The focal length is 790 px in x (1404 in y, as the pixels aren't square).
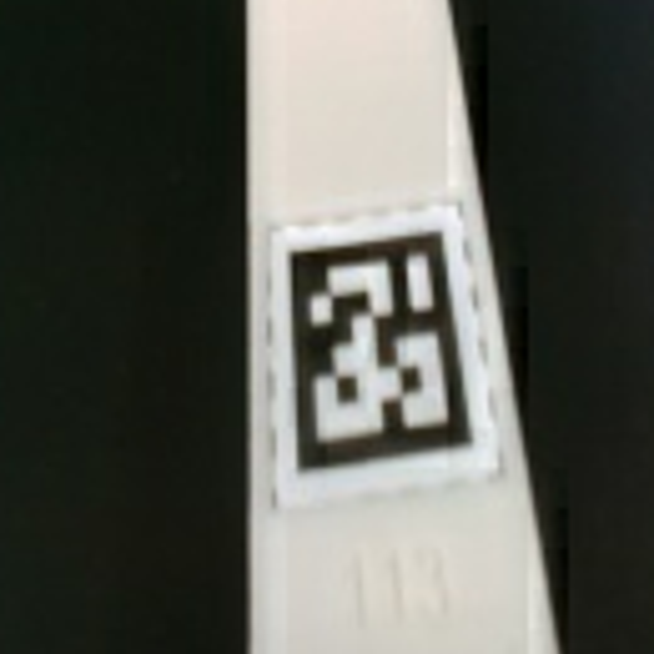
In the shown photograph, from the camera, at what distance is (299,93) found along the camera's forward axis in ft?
0.378

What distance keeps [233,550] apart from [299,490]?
0.115 ft

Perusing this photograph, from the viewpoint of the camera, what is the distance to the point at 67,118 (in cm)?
16.0

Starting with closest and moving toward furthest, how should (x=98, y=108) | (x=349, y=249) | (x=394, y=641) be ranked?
(x=394, y=641)
(x=349, y=249)
(x=98, y=108)

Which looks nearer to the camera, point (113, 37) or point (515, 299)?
point (515, 299)

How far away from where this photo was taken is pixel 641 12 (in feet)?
0.546

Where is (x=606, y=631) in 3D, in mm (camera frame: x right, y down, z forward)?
(40, 24, 112)

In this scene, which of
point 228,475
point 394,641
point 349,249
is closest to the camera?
point 394,641

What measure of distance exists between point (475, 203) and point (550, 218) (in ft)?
0.150

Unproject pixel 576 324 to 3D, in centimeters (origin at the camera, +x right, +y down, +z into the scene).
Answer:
(4.2, 0.0, 13.4)

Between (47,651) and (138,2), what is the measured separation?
9.0cm

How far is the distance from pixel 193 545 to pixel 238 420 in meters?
0.015

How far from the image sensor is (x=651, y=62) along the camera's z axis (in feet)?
0.526

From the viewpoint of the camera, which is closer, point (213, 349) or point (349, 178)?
point (349, 178)

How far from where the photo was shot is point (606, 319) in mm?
135

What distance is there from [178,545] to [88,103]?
6.6cm

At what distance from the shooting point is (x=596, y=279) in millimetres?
138

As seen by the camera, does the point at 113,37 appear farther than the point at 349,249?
Yes

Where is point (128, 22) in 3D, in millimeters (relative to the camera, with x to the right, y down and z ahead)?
(-43, -37, 172)

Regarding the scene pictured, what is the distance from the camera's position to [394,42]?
0.388 feet

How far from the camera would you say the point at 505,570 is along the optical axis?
0.082m

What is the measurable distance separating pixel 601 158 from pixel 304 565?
9.1 cm

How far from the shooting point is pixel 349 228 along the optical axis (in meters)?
0.103
